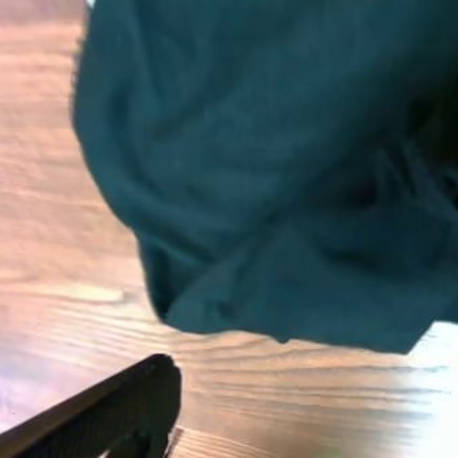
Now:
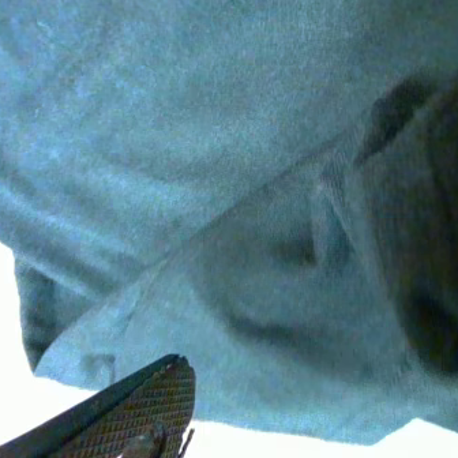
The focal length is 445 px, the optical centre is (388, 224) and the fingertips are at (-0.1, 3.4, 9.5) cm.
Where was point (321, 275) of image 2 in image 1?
[380, 210]
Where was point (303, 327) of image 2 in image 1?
[369, 248]
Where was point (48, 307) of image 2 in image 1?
[164, 275]
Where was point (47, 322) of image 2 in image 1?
[163, 286]
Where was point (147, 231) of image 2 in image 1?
[244, 210]
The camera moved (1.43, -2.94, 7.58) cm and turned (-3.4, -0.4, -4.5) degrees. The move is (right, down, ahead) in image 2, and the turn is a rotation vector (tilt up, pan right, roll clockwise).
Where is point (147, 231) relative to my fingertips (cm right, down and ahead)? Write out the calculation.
In image 1: (244, 210)
Lens distortion: small
Corrected for the turn = (244, 210) rotated by (3.4, 0.4, 4.5) degrees = (249, 172)
Disparity in x = 249 − 147 = 102 px
Pixels from centre = 249 − 388 = -139 px
Depth = (focal length × move right − pixels from centre × move ahead) / disparity = (445 × 1.43 − (-139) × 7.58) / 102 = (636.35 − (-1053.62)) / 102 = 1689.97 / 102 = 16.6 cm
Right of the camera = (x − centre x) × depth / focal length = (147 − 388) × 16.6 / 445 = -9.0 cm
Down from the camera = (y − centre y) × depth / focal length = (231 − 224) × 16.6 / 445 = 0.3 cm
From the fingertips = (right, down, depth) − fingertips = (-9.0, 0.3, 16.6) − (-0.1, 3.4, 9.5) = (-8.9, -3.1, 7.1) cm
Between the fingers? no
